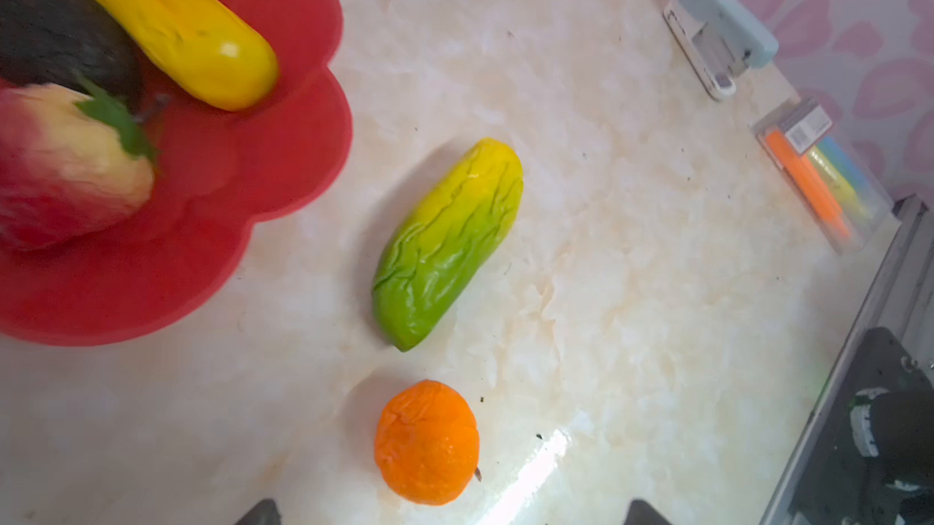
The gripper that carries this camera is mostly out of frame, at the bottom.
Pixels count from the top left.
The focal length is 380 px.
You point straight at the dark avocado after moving 172 mm left and 115 mm up.
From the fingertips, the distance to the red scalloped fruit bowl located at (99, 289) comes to 163 mm.
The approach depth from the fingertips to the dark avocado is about 128 mm.
